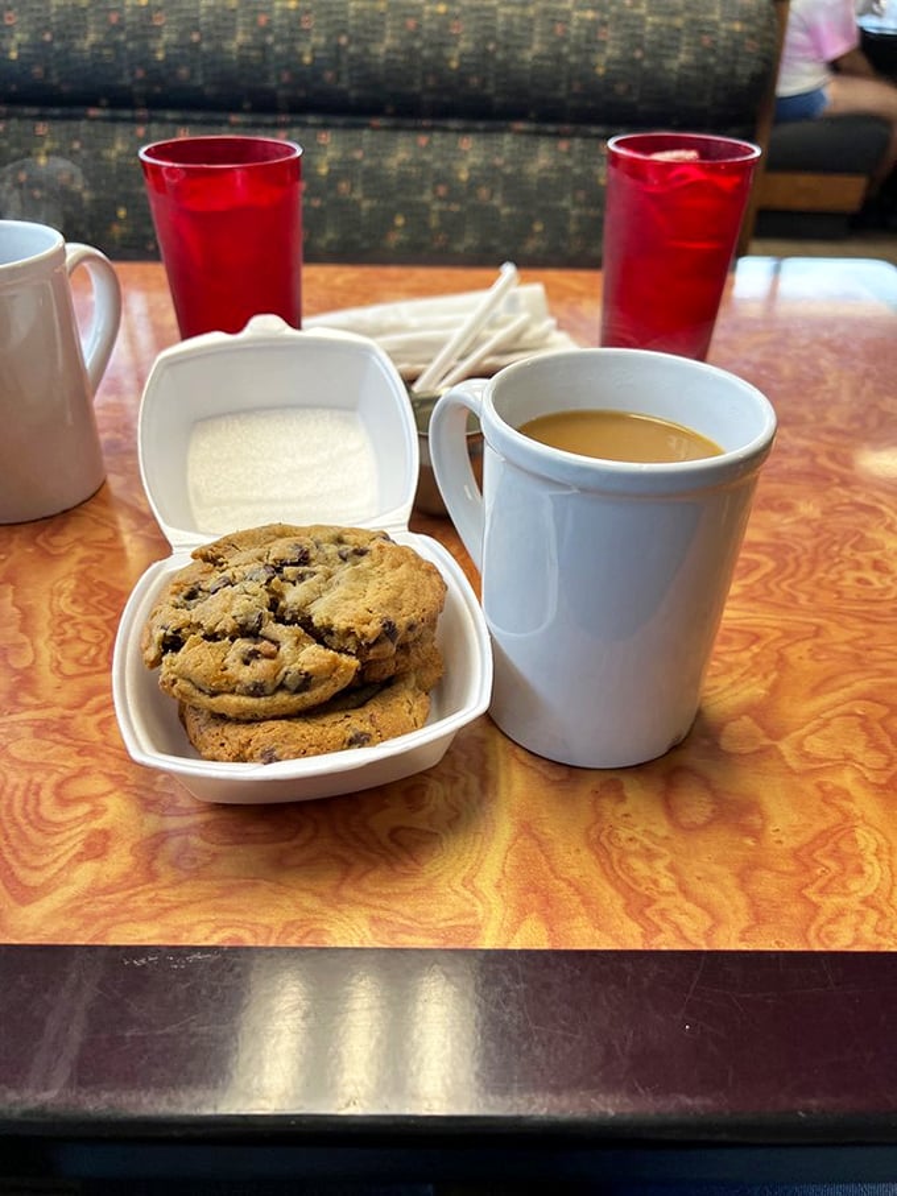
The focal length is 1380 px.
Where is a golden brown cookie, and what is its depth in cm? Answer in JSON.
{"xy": [289, 619], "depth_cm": 45.9}
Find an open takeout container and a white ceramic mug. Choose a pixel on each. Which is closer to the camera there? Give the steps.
Open takeout container: pixel (187, 521), depth: about 55.3 cm
White ceramic mug: pixel (600, 546), depth: about 42.6 cm
Compare the depths: 42.6 < 55.3
Closer to the camera: white ceramic mug
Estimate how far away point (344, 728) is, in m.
0.437
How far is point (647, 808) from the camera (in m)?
0.456
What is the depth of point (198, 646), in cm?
44.8
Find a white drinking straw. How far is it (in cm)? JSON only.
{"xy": [468, 328], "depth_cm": 65.0}
